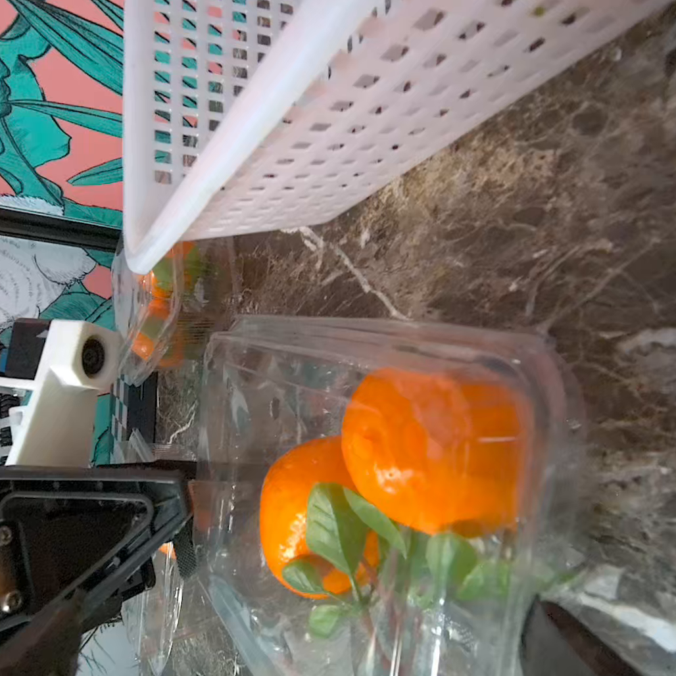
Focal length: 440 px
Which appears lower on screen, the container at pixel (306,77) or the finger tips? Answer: In the photo, the finger tips appear lower than the container at pixel (306,77).
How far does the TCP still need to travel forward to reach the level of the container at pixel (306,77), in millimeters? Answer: Roughly 37 mm ahead of the tips.
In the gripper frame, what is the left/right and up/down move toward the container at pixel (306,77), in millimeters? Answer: Move the gripper 1 mm to the right and 97 mm up.
